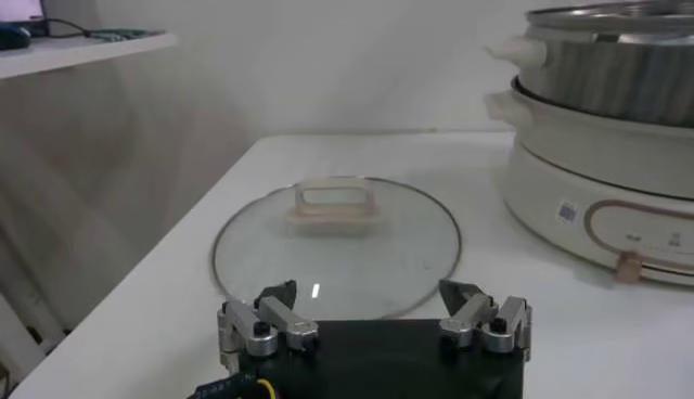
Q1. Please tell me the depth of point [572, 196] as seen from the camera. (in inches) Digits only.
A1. 13.2

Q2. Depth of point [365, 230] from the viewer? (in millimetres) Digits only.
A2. 427

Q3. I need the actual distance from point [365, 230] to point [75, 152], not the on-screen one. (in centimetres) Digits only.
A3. 81.1

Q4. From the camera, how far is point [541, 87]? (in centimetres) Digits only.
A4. 34.5

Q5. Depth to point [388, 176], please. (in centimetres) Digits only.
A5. 55.9

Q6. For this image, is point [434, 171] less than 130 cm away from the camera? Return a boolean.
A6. True

